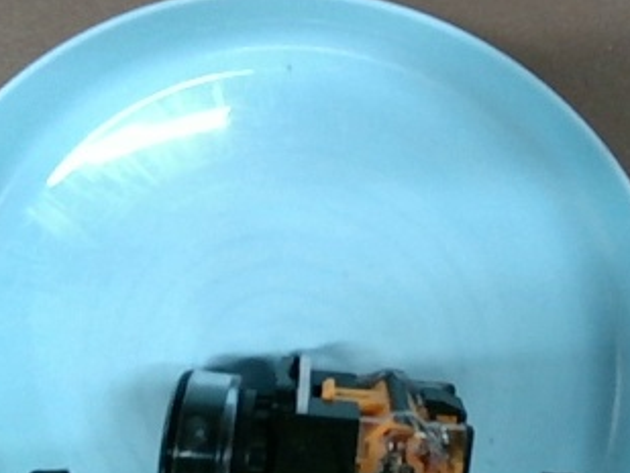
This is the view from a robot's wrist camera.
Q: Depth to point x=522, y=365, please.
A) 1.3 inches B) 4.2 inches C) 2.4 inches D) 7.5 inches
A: D
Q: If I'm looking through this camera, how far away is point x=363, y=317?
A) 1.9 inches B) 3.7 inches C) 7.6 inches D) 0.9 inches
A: C
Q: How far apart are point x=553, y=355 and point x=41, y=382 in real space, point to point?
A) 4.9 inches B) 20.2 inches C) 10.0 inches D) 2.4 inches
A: A
